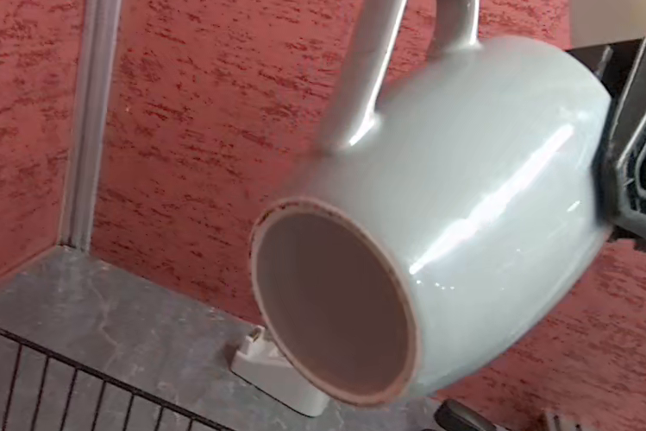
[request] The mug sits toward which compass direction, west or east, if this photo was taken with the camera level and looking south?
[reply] West
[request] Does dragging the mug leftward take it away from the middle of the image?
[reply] No
